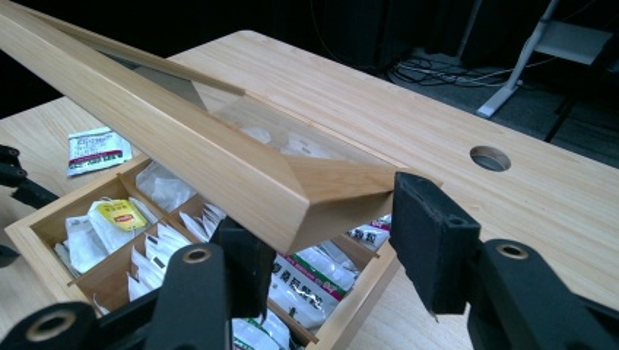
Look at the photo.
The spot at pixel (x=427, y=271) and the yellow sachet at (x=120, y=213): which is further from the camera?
When the spot at pixel (x=427, y=271) and the yellow sachet at (x=120, y=213) are compared by camera distance, the farther is the yellow sachet at (x=120, y=213).
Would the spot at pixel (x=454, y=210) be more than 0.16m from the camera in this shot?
no
